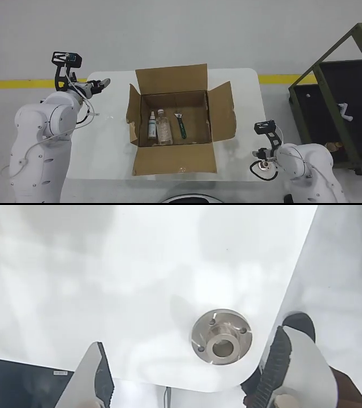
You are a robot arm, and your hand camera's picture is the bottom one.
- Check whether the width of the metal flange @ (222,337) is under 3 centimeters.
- no
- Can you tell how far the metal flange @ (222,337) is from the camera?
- 22.3 centimeters
